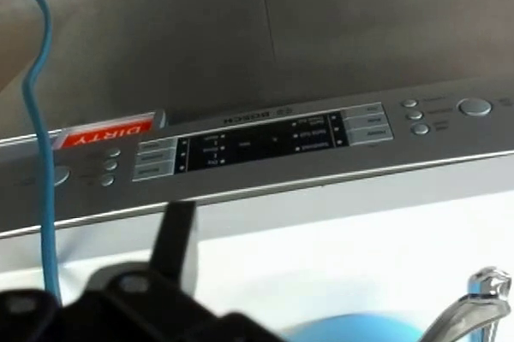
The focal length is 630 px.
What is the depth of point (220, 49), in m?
0.717
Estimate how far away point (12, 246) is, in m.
0.405
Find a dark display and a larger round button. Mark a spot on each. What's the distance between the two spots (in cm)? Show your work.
Dark display: pixel (314, 132), depth ~ 43.7 cm
Larger round button: pixel (474, 107), depth ~ 42.6 cm
Offset across the image ~ 10.8 cm
Depth offset = 43.7 - 42.6 = 1.1 cm
Total distance = sqrt(offset across the image**2 + depth offset**2) = sqrt(10.8**2 + 1.1**2) = 10.9 cm
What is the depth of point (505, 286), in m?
0.304
